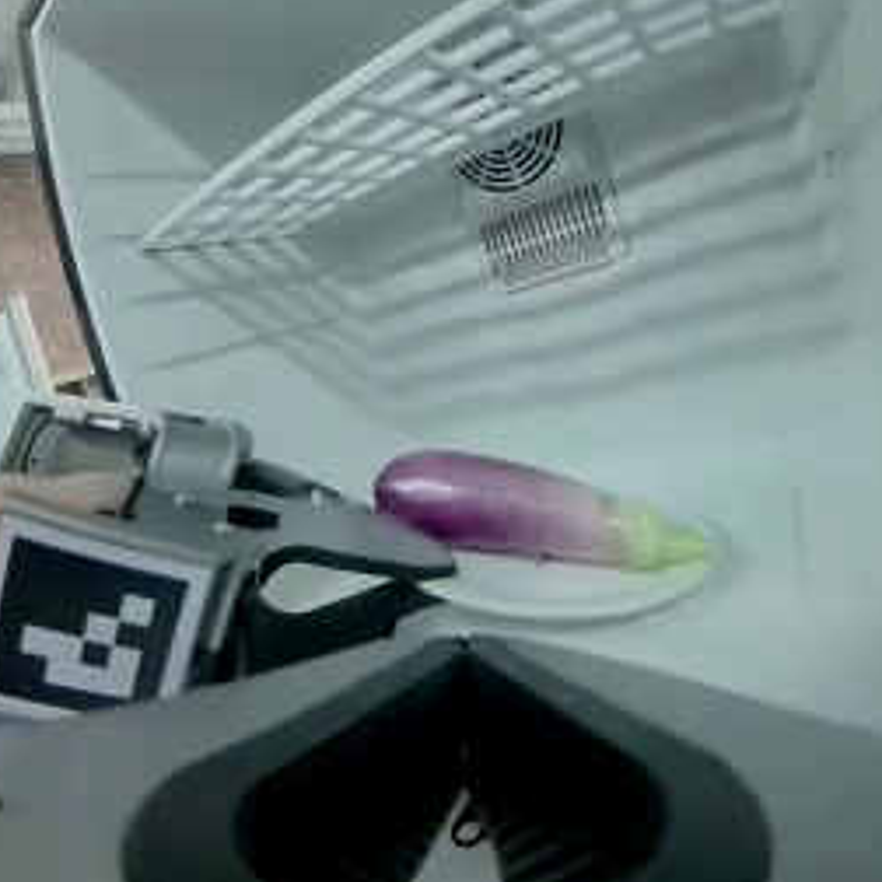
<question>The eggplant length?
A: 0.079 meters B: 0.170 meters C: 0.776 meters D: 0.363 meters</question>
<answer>B</answer>
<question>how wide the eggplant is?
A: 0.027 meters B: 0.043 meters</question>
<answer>B</answer>
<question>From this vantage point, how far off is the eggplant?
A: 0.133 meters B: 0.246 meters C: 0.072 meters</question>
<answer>B</answer>
